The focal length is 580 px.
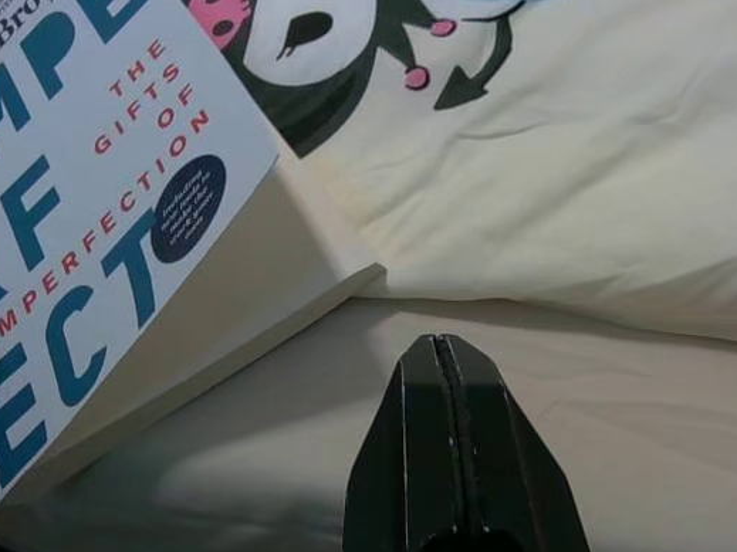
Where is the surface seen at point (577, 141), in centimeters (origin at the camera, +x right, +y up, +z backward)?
(7.7, 5.0, -21.2)

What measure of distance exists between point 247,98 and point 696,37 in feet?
0.583

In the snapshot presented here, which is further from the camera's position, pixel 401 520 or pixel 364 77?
pixel 364 77

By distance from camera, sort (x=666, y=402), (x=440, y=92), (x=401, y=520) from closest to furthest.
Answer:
1. (x=401, y=520)
2. (x=666, y=402)
3. (x=440, y=92)

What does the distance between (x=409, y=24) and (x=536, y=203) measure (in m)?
0.102

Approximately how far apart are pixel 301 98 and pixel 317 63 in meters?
0.017

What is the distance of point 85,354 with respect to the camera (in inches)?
6.97

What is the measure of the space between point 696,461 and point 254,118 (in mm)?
174

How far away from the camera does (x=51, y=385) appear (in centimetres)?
18.2

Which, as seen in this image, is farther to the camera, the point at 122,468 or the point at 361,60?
the point at 361,60

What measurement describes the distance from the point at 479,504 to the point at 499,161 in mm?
165

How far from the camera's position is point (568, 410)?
0.186 m

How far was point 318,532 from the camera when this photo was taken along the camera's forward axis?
19.7 cm

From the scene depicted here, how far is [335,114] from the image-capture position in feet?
0.777

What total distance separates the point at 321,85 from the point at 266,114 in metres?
0.026

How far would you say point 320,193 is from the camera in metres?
0.207

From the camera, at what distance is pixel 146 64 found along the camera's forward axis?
205mm

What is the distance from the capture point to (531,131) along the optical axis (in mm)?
217

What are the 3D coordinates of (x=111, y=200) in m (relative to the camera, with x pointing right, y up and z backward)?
(-0.084, 0.025, -0.193)

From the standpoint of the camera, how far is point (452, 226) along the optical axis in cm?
20.3

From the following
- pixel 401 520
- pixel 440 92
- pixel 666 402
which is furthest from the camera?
pixel 440 92

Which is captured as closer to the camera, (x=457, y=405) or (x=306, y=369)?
(x=457, y=405)

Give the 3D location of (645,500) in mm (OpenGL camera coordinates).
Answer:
(87, -71, -179)
